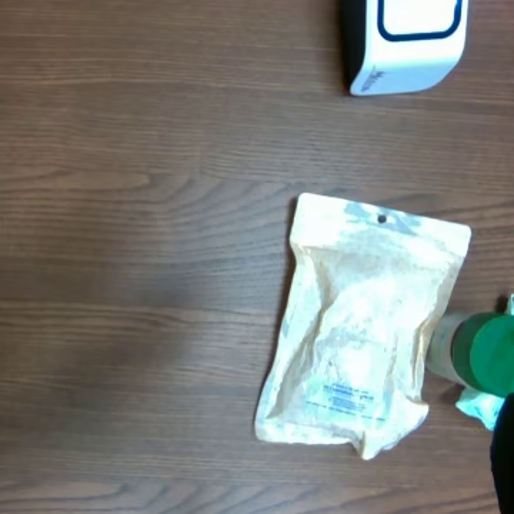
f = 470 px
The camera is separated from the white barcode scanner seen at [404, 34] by 0.385 m.
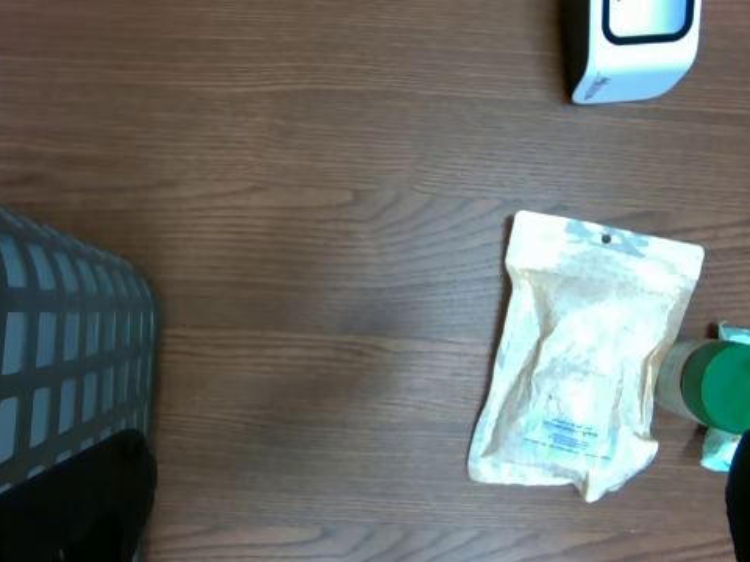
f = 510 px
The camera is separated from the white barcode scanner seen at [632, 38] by 0.385 m.
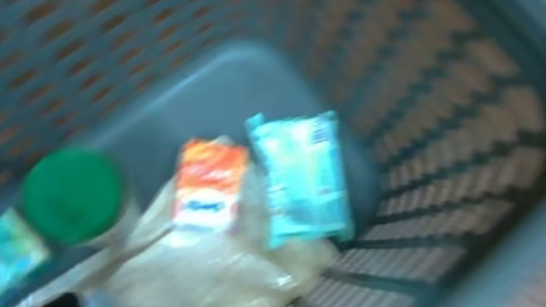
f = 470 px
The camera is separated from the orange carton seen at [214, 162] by 0.405 m.
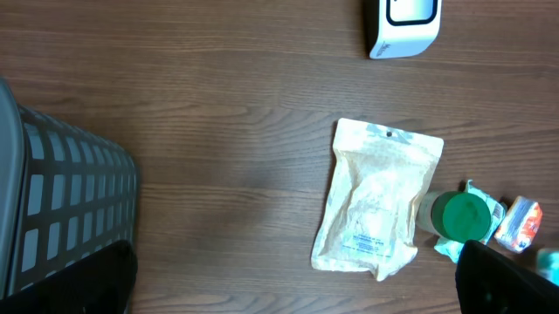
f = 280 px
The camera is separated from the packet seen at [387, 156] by 0.420 m.
